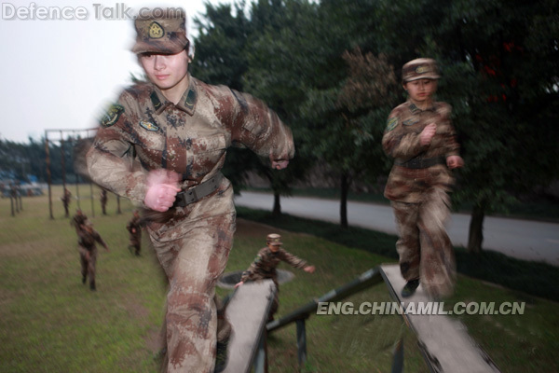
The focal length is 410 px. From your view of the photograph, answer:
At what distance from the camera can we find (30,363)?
709 cm

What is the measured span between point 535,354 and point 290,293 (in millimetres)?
5368

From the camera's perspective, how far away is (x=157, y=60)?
7.41ft

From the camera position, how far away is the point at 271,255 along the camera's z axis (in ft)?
22.9

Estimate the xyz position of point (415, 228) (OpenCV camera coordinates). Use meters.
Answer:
(1.22, 0.38, 3.71)

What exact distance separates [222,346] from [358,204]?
28.8m

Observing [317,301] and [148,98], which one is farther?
[317,301]

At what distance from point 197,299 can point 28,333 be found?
8137 millimetres

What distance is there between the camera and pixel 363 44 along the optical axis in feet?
30.6

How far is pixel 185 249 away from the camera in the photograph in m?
2.33

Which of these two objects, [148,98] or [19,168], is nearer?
[148,98]

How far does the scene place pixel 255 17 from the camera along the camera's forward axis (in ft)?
59.8

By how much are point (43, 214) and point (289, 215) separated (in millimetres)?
17351

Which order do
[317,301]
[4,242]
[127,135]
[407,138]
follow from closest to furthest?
[127,135] → [407,138] → [317,301] → [4,242]

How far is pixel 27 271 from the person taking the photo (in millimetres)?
13422

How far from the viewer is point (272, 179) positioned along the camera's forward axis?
17734mm

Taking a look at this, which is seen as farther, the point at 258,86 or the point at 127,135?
the point at 258,86

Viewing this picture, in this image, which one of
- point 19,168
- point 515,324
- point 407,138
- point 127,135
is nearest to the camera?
point 127,135

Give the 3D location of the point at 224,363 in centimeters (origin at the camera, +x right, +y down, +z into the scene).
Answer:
(-36, 118, 276)

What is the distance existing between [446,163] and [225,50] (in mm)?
14930

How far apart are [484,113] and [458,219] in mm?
15833

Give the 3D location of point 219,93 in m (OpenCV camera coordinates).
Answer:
(-0.36, -0.56, 2.47)

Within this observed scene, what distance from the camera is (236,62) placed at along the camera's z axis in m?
17.2
